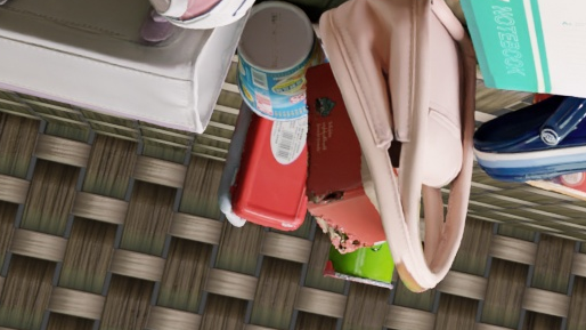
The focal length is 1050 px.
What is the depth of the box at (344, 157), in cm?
92.2
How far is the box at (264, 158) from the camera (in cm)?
109.0
